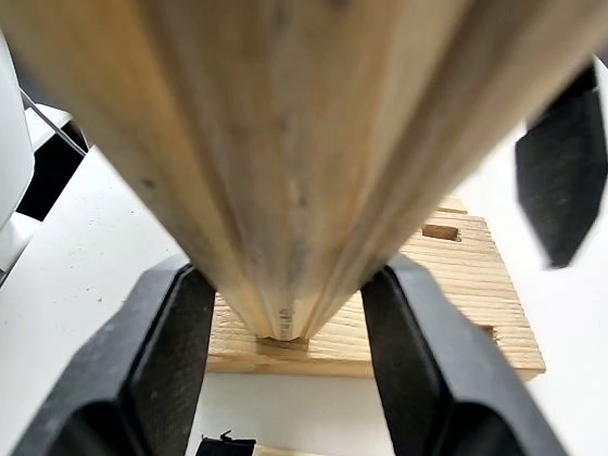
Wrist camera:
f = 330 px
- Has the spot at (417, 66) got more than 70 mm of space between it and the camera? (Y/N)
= N
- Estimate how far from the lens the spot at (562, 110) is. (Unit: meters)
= 0.110
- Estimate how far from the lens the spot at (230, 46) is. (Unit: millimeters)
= 33
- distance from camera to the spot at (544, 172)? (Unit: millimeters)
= 112
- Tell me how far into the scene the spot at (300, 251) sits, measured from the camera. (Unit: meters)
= 0.060
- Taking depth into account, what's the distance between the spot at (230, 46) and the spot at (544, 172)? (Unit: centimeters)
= 11.7
